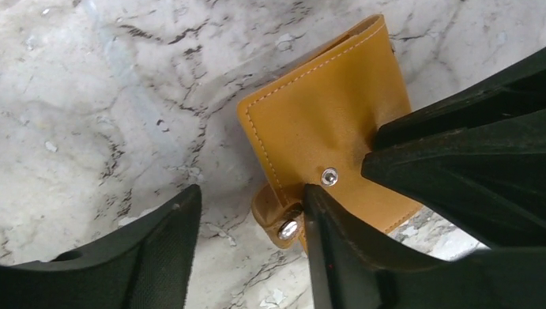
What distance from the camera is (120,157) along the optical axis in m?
0.14

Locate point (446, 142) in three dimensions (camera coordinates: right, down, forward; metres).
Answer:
(0.059, -0.004, 0.116)

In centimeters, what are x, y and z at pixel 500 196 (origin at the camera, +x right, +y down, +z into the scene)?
(7.5, 1.4, 11.4)

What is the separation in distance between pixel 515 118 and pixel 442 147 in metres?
0.02

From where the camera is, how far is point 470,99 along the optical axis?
124mm

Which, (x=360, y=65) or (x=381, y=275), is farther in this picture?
(x=360, y=65)

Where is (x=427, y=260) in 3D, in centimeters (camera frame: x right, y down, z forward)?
(3.3, 2.3, 7.4)

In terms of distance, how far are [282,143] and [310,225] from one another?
0.03 meters

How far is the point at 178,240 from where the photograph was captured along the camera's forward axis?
0.10 meters

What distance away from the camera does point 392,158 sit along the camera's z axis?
133 millimetres

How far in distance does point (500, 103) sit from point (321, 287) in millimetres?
88

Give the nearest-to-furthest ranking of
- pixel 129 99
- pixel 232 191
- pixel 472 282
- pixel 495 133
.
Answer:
pixel 472 282, pixel 495 133, pixel 129 99, pixel 232 191

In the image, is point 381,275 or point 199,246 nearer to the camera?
point 381,275

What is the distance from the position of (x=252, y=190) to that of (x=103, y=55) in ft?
0.28

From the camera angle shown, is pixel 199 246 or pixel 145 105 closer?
pixel 145 105

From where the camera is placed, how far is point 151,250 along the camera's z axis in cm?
8.3

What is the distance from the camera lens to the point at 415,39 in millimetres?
167

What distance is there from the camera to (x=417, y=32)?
0.544 ft

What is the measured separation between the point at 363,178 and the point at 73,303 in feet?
0.44

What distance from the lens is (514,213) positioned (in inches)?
4.69

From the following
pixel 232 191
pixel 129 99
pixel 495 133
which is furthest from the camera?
pixel 232 191

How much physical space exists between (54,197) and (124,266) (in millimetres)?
84

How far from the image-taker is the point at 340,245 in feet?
0.27
